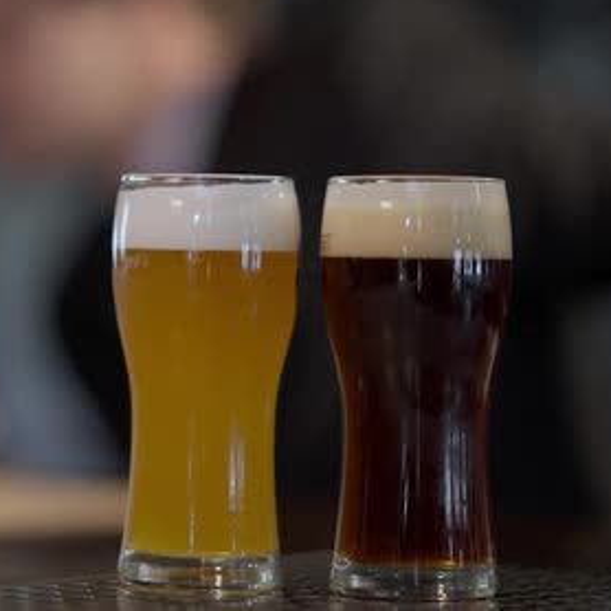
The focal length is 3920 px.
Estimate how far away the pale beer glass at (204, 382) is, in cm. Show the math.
Edges: (204, 175), (204, 590)
Physical size ~ 16.1 cm
Apparent size = 590 - 175 = 415 px
Depth = focal length * physical size / apparent size = 3920 * 16.1 / 415 = 152.1 cm
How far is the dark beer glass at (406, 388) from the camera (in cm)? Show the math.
Edges: (416, 175), (416, 599)
Physical size ~ 16.4 cm
Apparent size = 599 - 175 = 424 px
Depth = focal length * physical size / apparent size = 3920 * 16.4 / 424 = 151.6 cm
